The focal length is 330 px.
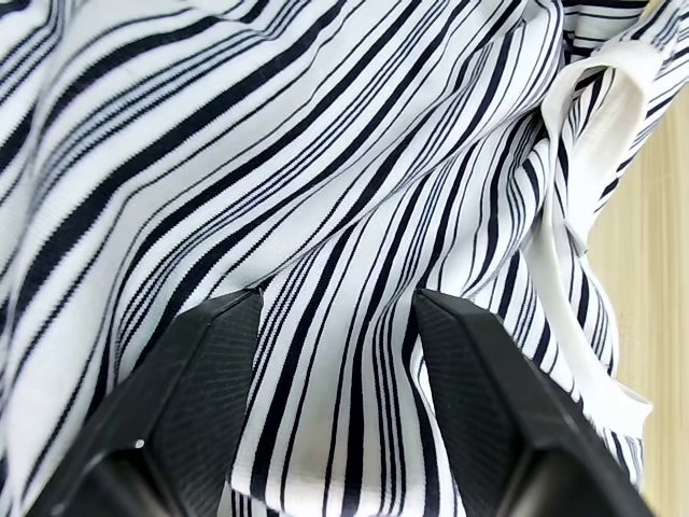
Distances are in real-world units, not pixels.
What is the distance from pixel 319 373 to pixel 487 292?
67mm

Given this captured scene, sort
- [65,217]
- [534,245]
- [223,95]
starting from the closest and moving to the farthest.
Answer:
[65,217], [223,95], [534,245]

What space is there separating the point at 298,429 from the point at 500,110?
141 mm

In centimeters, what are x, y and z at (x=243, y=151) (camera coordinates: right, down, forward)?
(-3.0, -3.8, 10.0)

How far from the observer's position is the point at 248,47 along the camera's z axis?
100 millimetres

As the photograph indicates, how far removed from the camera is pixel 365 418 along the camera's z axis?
0.093 m

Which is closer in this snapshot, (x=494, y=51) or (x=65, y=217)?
(x=65, y=217)

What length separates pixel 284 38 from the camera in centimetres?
10.8

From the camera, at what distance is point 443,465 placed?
0.280ft

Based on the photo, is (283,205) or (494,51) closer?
(283,205)

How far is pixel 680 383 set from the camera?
195mm

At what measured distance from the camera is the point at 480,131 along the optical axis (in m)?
0.133

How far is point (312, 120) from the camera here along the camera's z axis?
11.2cm

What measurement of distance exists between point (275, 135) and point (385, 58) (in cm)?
6.0

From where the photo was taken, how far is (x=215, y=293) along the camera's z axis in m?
0.095

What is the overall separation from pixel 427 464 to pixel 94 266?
0.095 meters

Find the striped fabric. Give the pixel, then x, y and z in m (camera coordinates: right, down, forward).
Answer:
(355, 162), at (0.005, -0.041, 0.118)

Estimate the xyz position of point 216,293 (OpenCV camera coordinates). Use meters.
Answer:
(-0.037, 0.005, 0.095)
